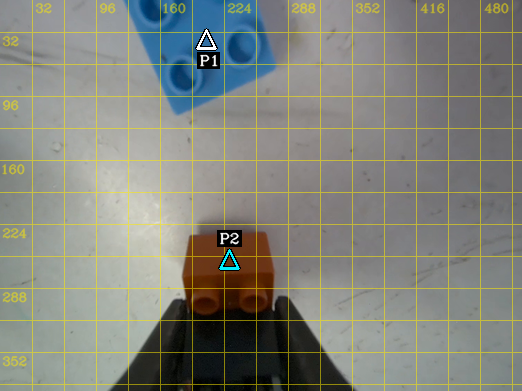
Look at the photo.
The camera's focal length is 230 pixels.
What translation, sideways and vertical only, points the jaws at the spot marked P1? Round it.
left by 1 cm and up by 9 cm
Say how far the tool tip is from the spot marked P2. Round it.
approximately 3 cm
